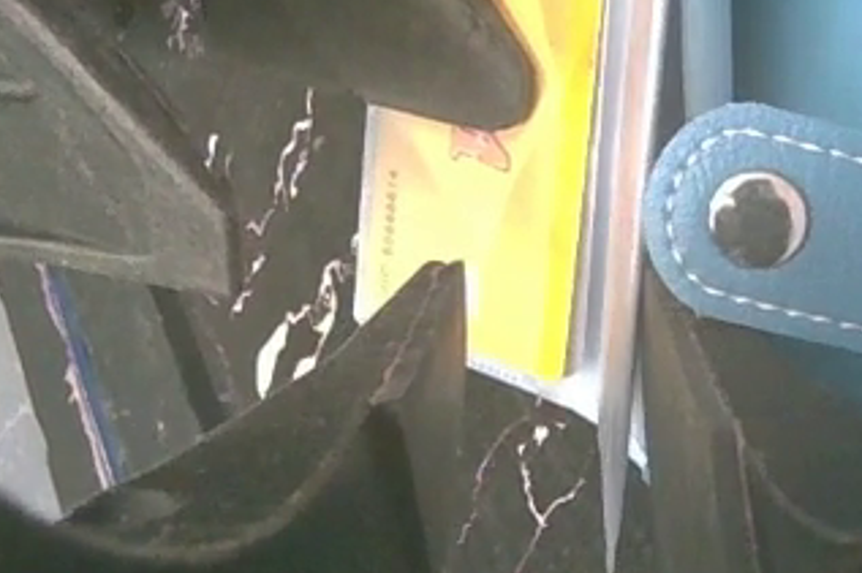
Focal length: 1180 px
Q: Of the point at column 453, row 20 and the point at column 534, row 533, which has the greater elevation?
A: point at column 453, row 20
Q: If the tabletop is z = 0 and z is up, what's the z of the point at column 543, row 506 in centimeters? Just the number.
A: 0.0
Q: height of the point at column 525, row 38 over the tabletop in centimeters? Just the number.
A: 2.0
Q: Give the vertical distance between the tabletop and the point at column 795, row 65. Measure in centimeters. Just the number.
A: 2.3
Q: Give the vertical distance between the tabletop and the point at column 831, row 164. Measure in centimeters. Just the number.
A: 4.6
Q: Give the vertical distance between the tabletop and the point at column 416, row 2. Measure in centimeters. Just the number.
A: 3.3
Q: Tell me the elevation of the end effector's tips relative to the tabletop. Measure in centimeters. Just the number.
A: 5.5
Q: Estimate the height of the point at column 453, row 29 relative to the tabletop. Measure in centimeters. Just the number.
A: 3.0
